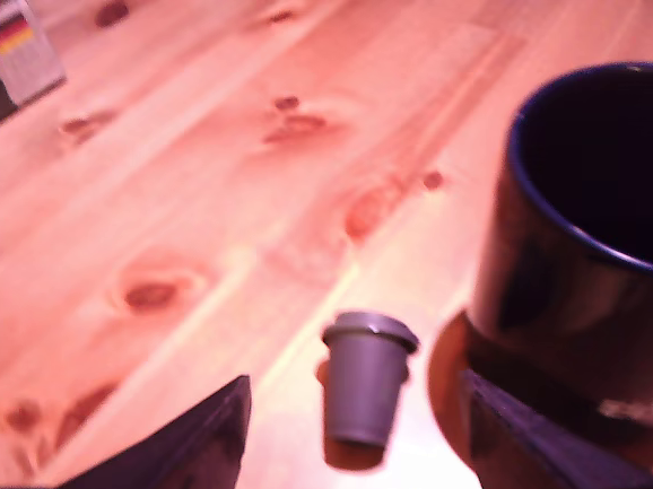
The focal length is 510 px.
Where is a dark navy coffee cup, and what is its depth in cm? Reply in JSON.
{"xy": [600, 225], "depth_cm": 19.1}
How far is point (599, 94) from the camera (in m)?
0.155
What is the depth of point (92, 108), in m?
0.325
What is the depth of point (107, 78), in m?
0.345
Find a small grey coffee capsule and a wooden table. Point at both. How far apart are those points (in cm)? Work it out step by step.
Small grey coffee capsule: pixel (365, 378), depth ≈ 17.3 cm
Wooden table: pixel (193, 191), depth ≈ 27.1 cm
Gap across the image ≈ 11.5 cm
Depth gap = 27.1 - 17.3 = 9.8 cm
Total distance = sqrt(gap across the image^2 + depth gap^2) = sqrt(11.5^2 + 9.8^2) = 15.1 cm
